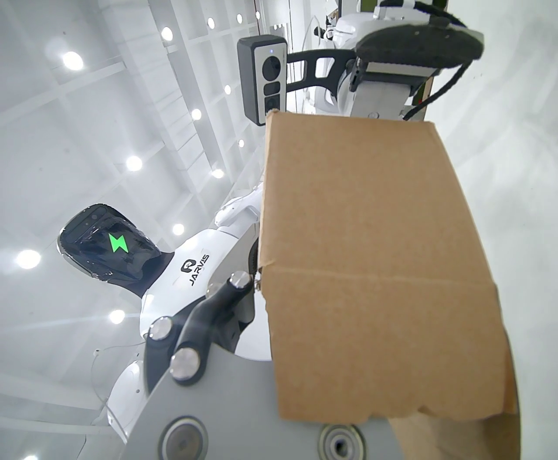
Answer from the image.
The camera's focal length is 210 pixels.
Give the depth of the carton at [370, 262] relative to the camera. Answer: 0.062m
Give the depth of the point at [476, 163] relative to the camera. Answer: 0.305m
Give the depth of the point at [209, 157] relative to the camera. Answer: 5.499m
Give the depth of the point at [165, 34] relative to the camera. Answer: 3.877m
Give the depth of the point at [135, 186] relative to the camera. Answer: 4.038m
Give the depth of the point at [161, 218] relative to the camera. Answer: 4.523m
